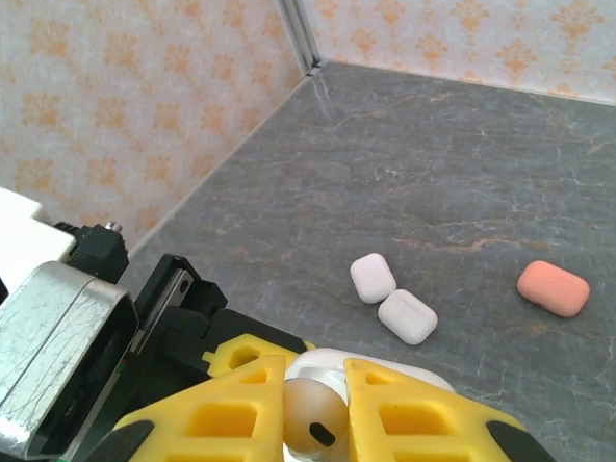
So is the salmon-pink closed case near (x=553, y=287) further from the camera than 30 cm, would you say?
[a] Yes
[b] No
a
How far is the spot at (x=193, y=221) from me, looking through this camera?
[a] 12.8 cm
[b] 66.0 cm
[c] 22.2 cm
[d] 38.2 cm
b
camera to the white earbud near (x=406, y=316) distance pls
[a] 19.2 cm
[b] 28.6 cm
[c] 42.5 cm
c
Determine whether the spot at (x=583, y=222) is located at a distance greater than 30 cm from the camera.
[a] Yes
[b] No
a
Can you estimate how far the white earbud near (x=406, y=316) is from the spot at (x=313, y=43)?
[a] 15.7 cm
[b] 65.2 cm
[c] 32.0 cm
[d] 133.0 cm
b
